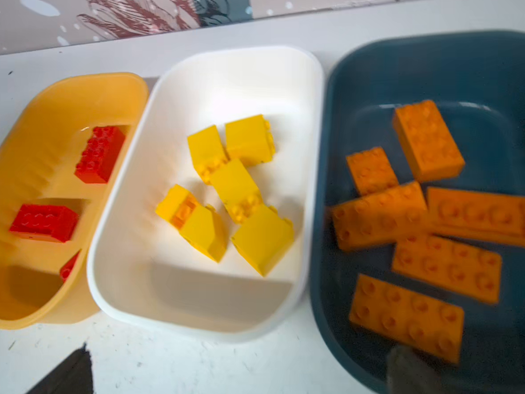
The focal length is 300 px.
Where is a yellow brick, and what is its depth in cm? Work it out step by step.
Position in the image: (261, 239)
Endpoints: (245, 260), (281, 218)
Span in pixels = √((281 - 245)² + (260 - 218)²) = 55 px
Physical span ≈ 4.1 cm
Depth = focal length · physical span / span in pixels = 300 · 4.1 / 55 = 22.4 cm
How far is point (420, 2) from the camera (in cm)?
35.4
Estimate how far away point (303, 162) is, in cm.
28.7
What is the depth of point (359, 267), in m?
0.233
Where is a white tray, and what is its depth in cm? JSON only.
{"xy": [154, 283], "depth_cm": 27.1}
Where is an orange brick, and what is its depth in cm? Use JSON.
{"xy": [397, 313], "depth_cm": 19.7}
